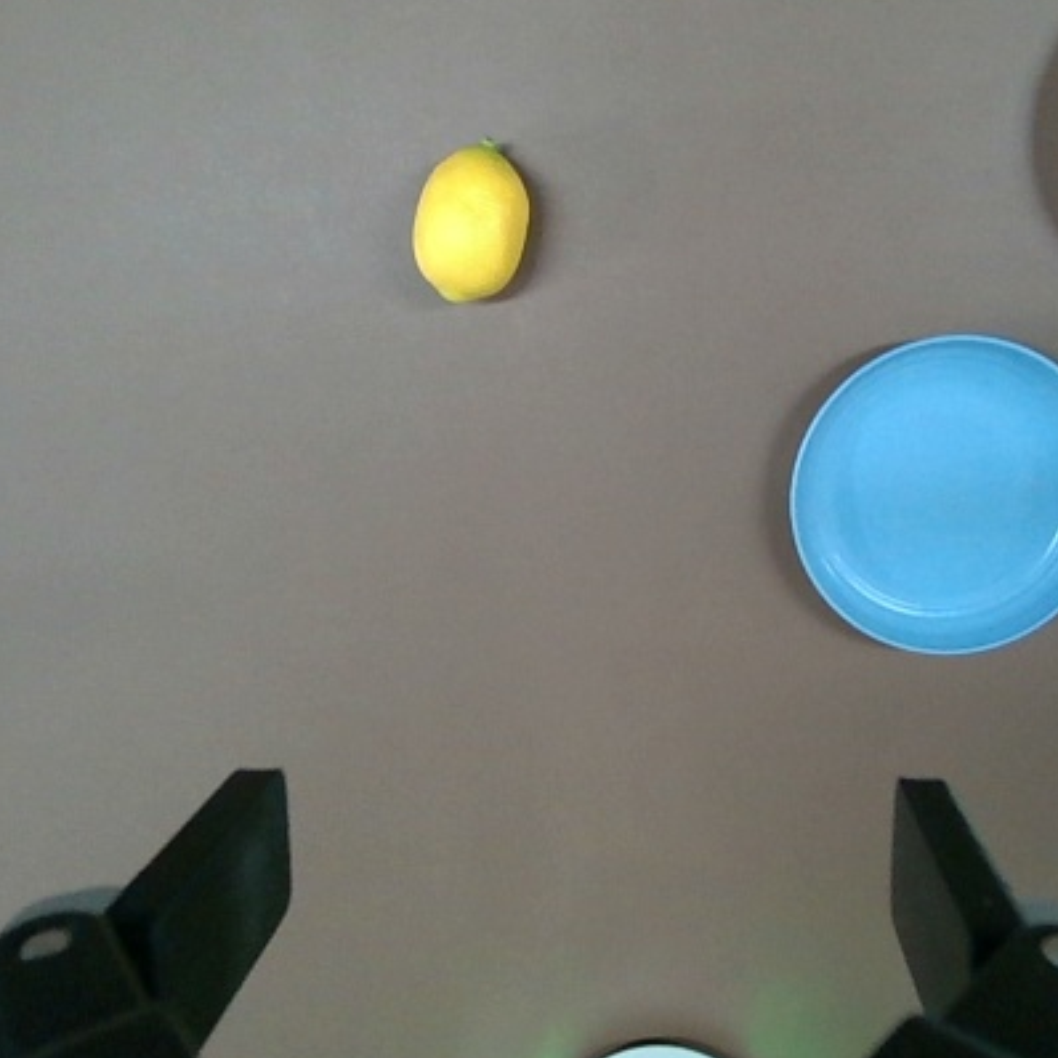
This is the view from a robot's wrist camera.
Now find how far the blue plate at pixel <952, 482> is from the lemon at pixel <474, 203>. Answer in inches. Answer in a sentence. Going straight from the lemon at pixel <474, 203> to the blue plate at pixel <952, 482> covers 13 in.
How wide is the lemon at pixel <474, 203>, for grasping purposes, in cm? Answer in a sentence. To fit around the lemon at pixel <474, 203>, the fingers should spread 6 cm.
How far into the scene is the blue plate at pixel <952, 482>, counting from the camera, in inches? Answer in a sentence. Along the camera's viewing axis, the blue plate at pixel <952, 482> is 25 in out.
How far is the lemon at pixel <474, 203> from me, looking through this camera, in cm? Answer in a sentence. The camera is separated from the lemon at pixel <474, 203> by 56 cm.
